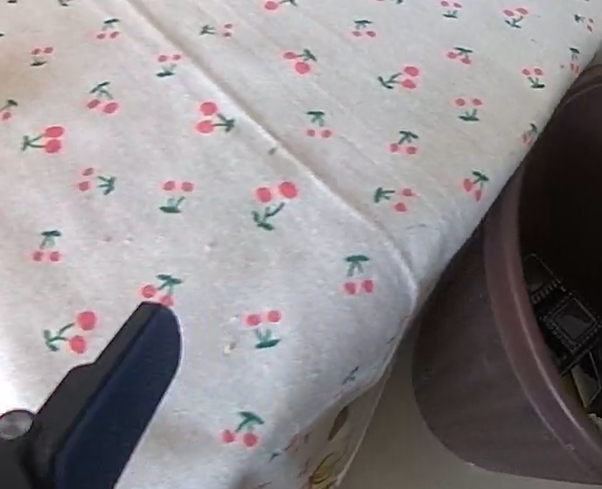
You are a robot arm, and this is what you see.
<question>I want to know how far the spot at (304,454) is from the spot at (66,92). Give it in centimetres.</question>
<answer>About 17.2 cm.</answer>
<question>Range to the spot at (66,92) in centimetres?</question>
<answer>About 19.5 cm.</answer>
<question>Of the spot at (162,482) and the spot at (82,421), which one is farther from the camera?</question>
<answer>The spot at (162,482).</answer>
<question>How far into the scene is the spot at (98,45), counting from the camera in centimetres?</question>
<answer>About 20.7 cm.</answer>
